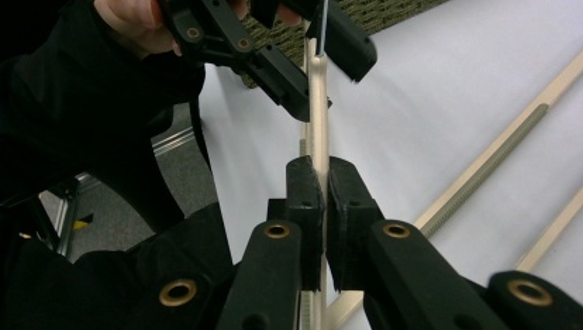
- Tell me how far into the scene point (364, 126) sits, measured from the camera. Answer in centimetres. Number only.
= 28.6
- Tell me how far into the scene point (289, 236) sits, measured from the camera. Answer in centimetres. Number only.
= 7.2
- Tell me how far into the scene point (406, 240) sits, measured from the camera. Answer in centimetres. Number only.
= 7.0
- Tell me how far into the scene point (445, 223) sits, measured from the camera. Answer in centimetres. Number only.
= 21.0
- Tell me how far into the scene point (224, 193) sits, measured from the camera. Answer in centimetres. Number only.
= 27.9
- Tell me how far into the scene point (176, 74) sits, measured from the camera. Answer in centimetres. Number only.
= 25.5
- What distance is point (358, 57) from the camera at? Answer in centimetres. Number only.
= 15.5
